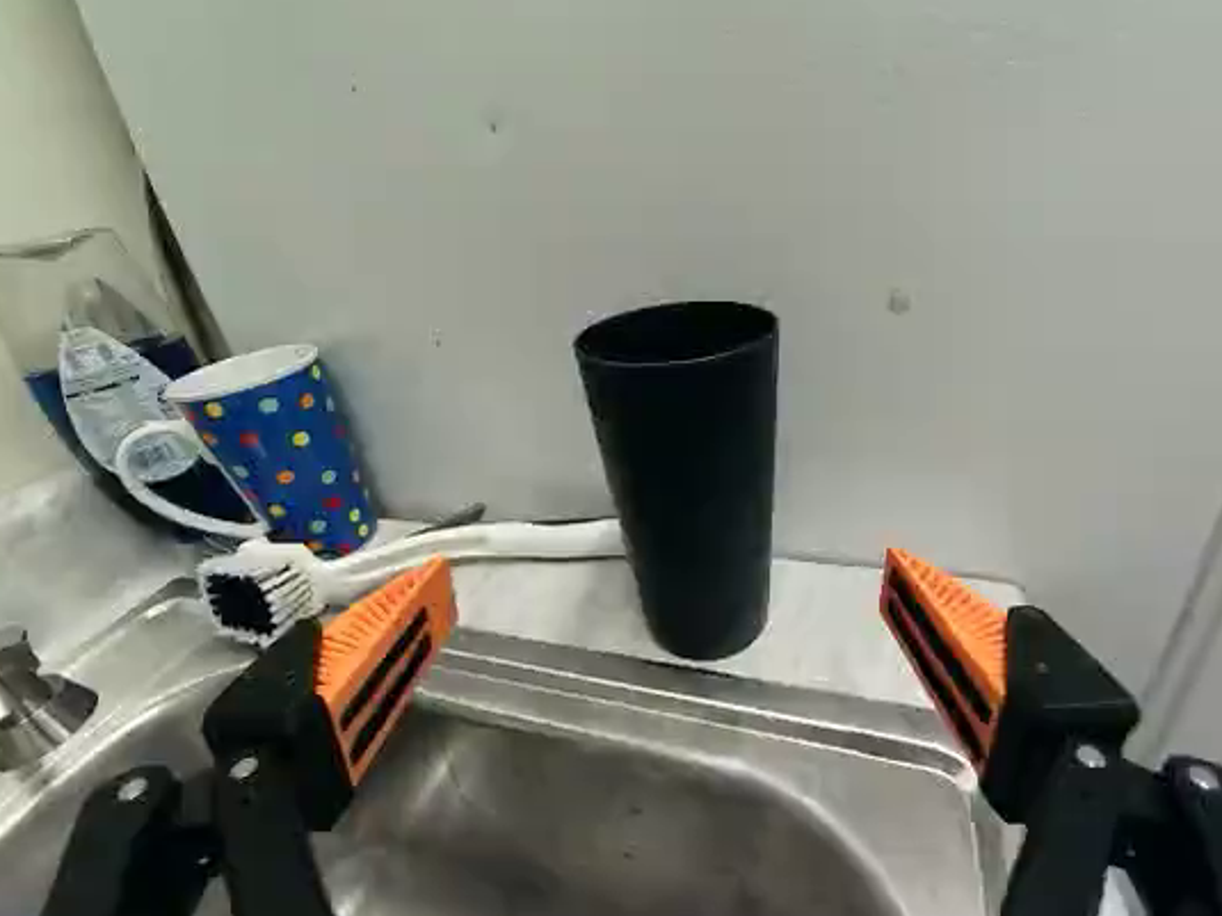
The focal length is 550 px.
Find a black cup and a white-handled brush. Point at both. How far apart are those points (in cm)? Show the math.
Black cup: at (679, 375), depth ≈ 20.6 cm
White-handled brush: at (263, 585), depth ≈ 31.4 cm
Difference across the image ≈ 26.1 cm
Depth difference = 31.4 − 20.6 = 10.8 cm
Distance = √(difference across the image² + depth difference²) = √(26.1² + 10.8²) = 28.2 cm
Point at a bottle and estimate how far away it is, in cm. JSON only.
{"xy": [97, 346], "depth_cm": 33.5}
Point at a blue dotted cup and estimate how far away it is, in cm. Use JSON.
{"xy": [263, 419], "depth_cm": 34.0}
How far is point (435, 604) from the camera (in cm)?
17.1
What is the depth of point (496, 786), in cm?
30.4
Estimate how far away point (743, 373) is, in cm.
21.4
